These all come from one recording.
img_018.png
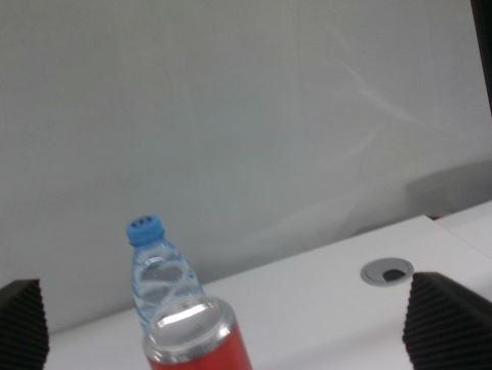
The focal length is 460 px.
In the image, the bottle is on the left.
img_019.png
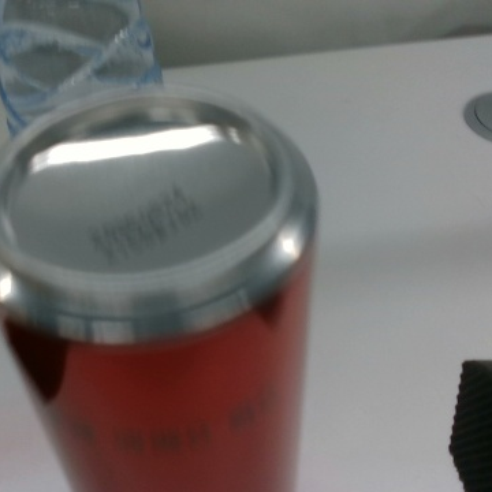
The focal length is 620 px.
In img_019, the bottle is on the left.
